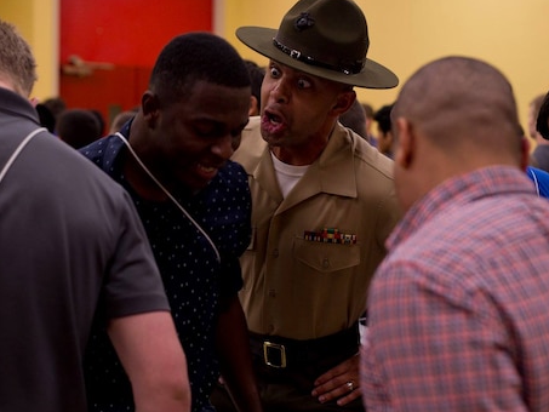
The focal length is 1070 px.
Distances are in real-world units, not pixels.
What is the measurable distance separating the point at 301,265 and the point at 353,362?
0.30m

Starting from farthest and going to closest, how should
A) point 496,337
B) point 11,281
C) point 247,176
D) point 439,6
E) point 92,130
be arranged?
point 439,6 > point 92,130 > point 247,176 > point 11,281 > point 496,337

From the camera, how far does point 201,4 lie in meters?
11.3

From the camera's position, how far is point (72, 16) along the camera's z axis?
10642mm

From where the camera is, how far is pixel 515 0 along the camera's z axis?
335 inches

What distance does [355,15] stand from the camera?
3011mm

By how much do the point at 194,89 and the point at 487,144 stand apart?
2.80ft

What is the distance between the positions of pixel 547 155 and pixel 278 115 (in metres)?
4.46

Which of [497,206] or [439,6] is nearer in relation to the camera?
[497,206]

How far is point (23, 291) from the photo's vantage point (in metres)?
1.85

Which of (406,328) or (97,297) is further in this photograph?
(97,297)

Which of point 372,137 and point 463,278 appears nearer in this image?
point 463,278

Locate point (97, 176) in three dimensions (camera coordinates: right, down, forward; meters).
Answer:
(-0.33, -0.05, 1.97)

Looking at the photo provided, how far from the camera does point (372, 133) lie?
406 inches

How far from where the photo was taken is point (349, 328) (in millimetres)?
2950

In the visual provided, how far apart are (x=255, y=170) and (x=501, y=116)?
1.46 m

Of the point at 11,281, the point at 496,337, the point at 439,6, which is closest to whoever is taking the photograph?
the point at 496,337

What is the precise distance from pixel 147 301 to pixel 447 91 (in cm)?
69

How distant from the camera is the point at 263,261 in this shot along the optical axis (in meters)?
2.99

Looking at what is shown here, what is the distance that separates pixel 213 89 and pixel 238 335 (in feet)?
2.25

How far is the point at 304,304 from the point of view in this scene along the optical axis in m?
2.91

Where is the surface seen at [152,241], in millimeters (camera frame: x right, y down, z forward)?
(-276, 81, 2414)

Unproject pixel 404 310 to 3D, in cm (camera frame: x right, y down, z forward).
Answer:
(17, 14, 143)
